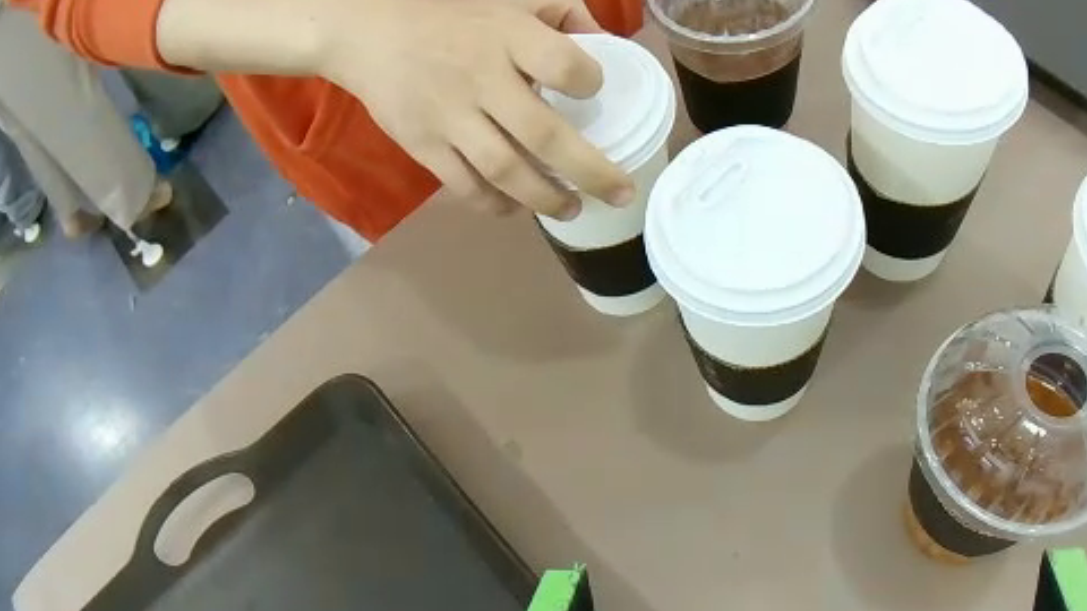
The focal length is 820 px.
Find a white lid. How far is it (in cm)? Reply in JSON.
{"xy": [752, 216], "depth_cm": 32.1}
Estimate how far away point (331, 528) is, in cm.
46.9
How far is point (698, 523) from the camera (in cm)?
43.8
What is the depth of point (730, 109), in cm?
46.3
